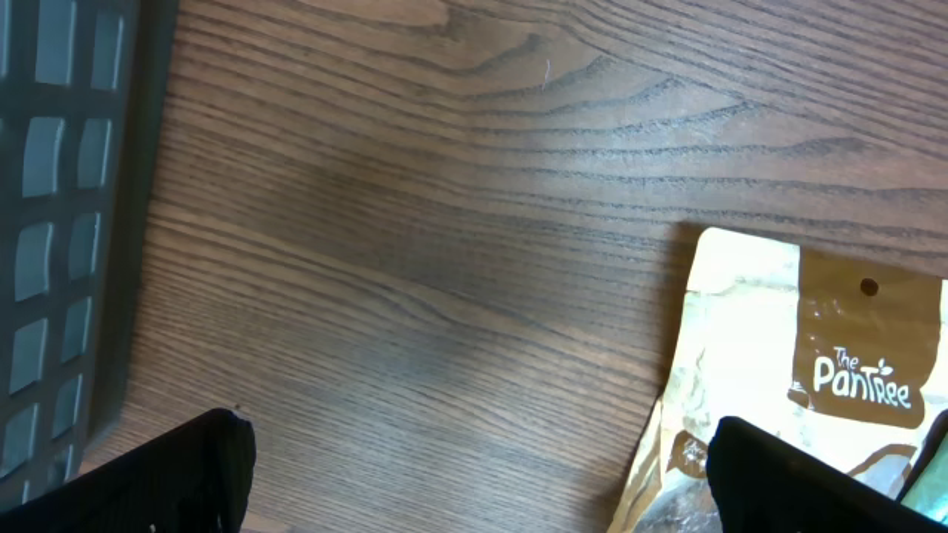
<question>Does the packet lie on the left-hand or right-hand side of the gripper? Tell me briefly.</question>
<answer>Right, that's it.</answer>
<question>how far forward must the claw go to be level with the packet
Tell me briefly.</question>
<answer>Approx. 8.5 centimeters.</answer>
